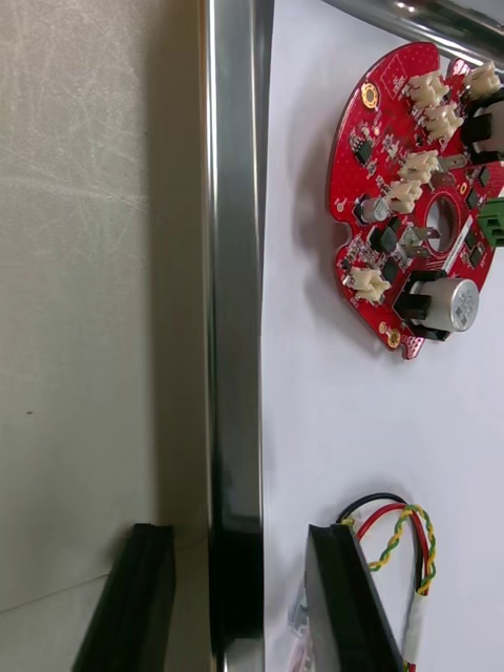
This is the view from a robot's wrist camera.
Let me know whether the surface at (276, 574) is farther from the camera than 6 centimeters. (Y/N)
Y

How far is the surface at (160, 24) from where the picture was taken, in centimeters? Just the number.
10.2

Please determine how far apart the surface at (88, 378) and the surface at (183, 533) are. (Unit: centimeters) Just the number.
5.0

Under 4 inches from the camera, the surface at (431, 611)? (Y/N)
N

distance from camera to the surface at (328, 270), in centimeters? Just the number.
12.6

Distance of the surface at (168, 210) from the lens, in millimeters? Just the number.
105

